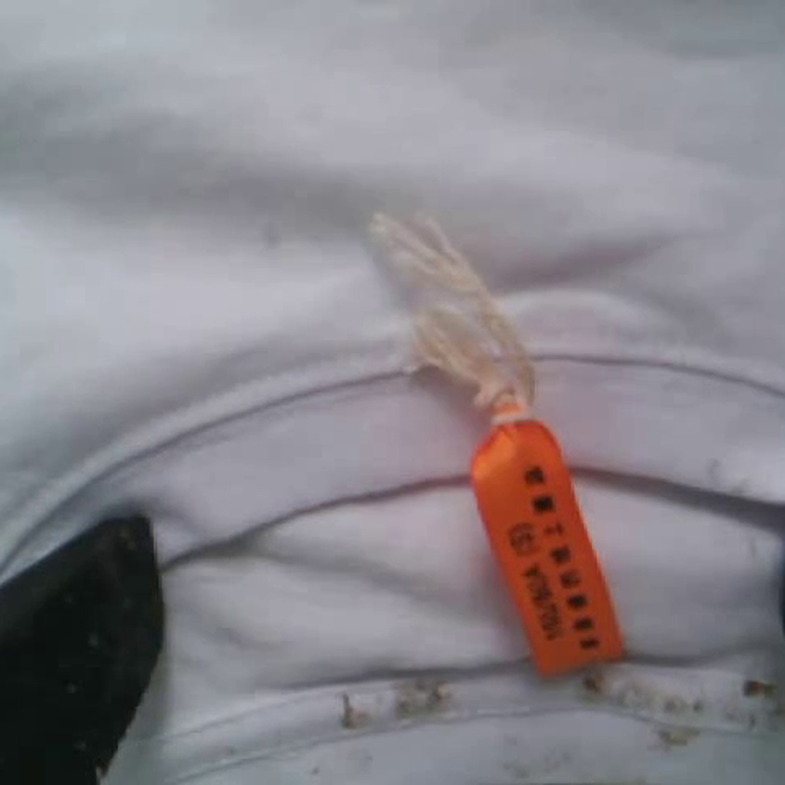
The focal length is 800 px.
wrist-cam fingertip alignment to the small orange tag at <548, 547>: right: 1.1 cm, then up: 0.7 cm
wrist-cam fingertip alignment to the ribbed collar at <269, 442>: left: 3.0 cm, then up: 1.8 cm
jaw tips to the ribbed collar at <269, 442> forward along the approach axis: 0.6 cm
